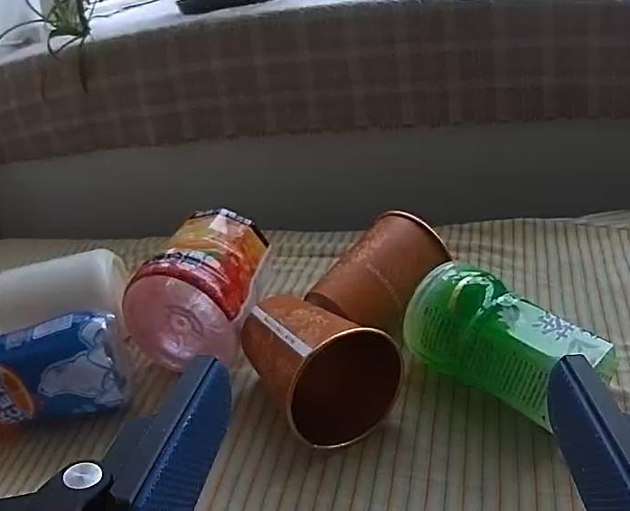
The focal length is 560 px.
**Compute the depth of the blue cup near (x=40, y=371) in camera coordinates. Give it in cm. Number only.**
30.9

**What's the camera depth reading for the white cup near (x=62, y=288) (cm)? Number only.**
36.6

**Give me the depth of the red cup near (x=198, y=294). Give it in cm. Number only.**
32.8

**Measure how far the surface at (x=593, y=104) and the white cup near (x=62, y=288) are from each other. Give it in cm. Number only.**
50.2

